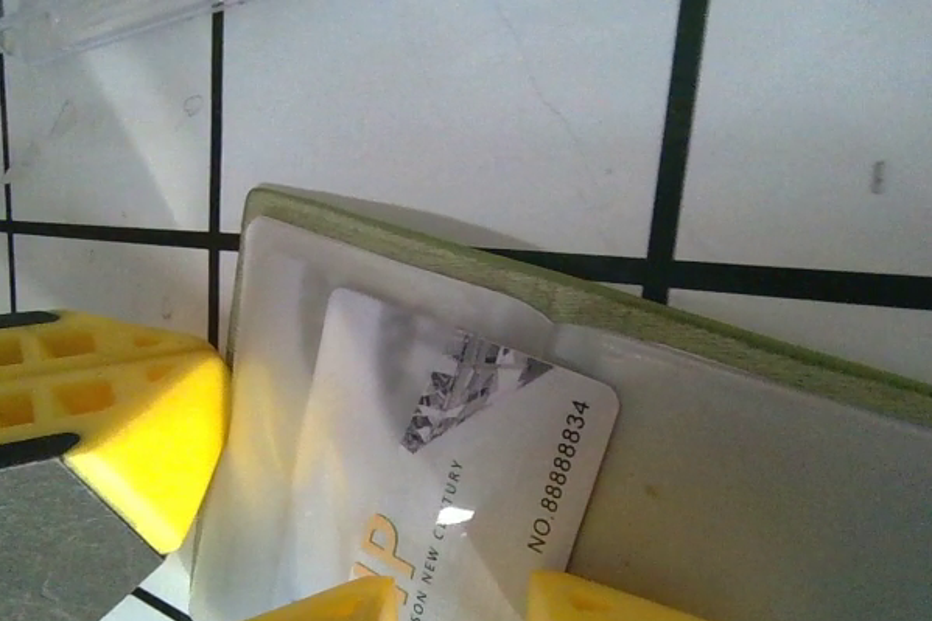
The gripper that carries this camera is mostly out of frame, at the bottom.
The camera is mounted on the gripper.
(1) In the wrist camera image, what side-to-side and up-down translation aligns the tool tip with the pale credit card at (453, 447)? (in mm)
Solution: 1 to the left and 17 up
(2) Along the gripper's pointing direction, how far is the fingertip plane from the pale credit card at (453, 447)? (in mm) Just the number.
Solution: 18
